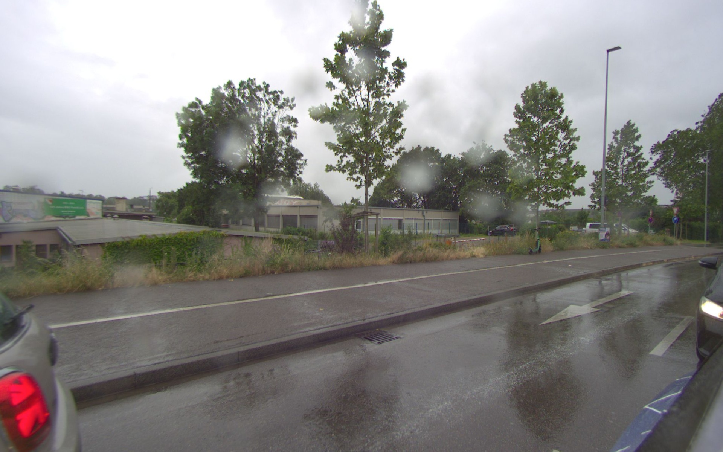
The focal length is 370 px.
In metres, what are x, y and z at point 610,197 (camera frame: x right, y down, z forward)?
(18.69, -1.71, 27.57)

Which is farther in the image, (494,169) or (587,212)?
(587,212)

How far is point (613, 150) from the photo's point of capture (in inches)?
1092

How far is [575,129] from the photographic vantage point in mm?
19181

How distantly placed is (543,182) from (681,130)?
4279 centimetres

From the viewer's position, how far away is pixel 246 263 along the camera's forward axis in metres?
8.81

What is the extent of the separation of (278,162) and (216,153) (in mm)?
5580

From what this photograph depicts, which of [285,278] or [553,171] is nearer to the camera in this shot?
[285,278]

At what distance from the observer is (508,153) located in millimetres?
64376

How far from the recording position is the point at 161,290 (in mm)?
6697

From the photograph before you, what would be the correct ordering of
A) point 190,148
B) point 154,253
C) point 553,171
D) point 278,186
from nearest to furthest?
1. point 154,253
2. point 553,171
3. point 190,148
4. point 278,186

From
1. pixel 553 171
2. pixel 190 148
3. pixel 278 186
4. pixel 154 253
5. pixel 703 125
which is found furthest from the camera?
pixel 703 125

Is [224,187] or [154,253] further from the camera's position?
[224,187]

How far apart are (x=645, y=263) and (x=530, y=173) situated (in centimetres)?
622

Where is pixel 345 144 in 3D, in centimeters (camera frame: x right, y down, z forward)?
(-32, -222, 1116)

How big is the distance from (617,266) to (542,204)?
7.91m

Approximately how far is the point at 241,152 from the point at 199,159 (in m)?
4.21

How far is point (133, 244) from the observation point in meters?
17.0

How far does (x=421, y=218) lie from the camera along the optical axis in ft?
196

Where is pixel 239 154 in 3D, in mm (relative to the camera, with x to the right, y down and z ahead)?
(-10150, -5574, 32443)

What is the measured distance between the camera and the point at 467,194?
62.2 meters

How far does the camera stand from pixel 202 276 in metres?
8.12

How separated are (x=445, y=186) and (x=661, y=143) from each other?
3240 cm
